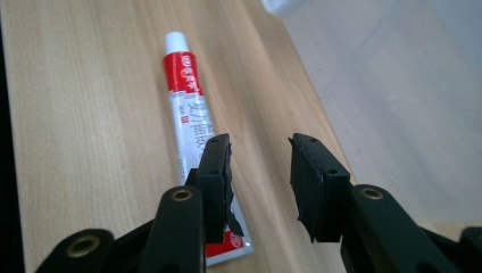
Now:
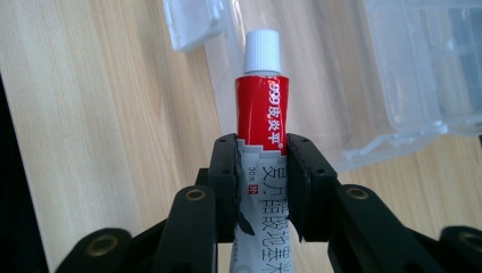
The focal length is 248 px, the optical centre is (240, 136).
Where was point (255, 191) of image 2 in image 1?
moved
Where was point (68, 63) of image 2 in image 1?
[104, 81]
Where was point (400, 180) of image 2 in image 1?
out of view
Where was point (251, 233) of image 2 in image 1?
moved
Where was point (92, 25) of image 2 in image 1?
[137, 31]
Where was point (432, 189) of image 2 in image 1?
out of view
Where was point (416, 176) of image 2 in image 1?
out of view
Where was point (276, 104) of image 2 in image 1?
moved
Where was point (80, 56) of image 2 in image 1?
[120, 71]
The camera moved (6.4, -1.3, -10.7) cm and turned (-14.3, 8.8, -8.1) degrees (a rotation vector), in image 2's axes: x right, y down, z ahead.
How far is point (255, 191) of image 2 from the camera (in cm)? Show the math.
Same point in image 1: it moved, so can't triangulate
Depth by eye ≈ 8.8 cm
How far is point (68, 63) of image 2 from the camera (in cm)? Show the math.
Same point in image 1: (104, 81)
Lens distortion: small
Corrected for the turn = (104, 81) rotated by (14.3, -8.8, 8.1) degrees = (46, -27)
Shift in y = -27 − 63 = -90 px
Pixels from centre = -27 − 136 = -163 px
Depth = (focal length × move down − pixels from centre × move ahead) ÷ shift = (248 × (-1.3) − (-163) × (-10.7)) ÷ (-90) = (-322.4 − 1744.1) ÷ (-90) = -2066.5 ÷ (-90) = 23.0 cm
